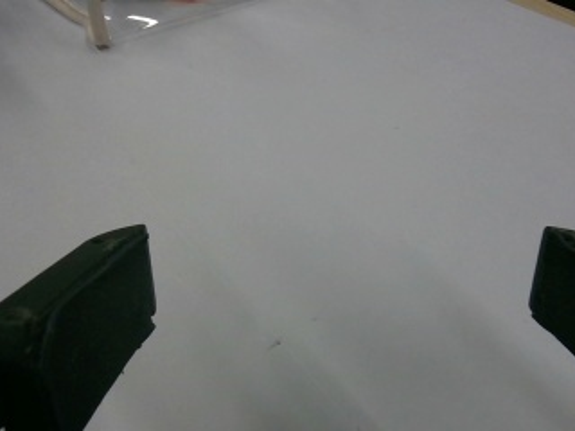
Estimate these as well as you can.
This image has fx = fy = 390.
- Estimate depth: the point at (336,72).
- Approximately 27.3 centimeters
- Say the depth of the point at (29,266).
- Approximately 17.3 centimeters
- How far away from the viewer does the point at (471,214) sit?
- Approximately 19.5 centimeters
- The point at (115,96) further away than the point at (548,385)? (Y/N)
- Y
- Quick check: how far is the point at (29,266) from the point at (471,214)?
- Approximately 20.7 centimeters
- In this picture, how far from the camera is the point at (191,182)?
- Approximately 20.5 centimeters
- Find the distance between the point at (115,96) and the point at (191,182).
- Approximately 9.3 centimeters
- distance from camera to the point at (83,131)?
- Approximately 22.8 centimeters
